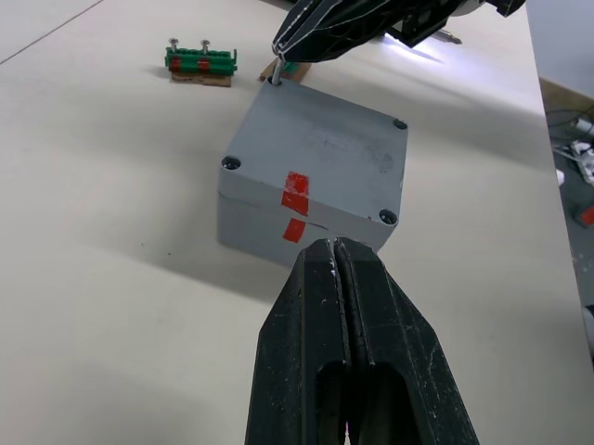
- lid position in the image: (321, 159)
